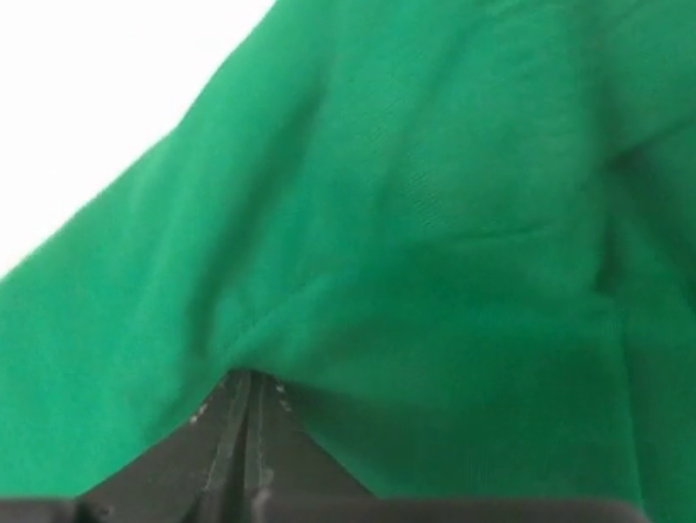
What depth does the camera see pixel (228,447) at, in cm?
I'd say 10.1 cm.

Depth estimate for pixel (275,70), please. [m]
Roughly 0.131 m from the viewpoint.

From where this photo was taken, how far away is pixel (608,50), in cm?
Depth: 12.0 cm.

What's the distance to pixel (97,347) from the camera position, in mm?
It's about 162 mm away.

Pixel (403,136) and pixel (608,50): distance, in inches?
Around 1.4 in.

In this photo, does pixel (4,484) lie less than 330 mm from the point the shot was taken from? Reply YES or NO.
YES

